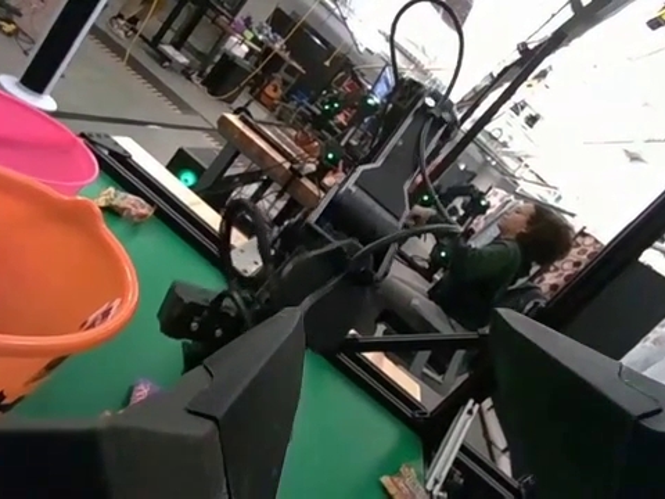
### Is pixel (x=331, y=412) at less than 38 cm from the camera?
No

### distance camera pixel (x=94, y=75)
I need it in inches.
148.0 in

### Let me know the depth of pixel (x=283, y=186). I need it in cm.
175.9 cm

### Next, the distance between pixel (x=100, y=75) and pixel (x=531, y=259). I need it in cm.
375.8 cm

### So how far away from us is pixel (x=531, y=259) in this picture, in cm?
176.2 cm

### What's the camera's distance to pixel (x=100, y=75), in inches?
152.0 in

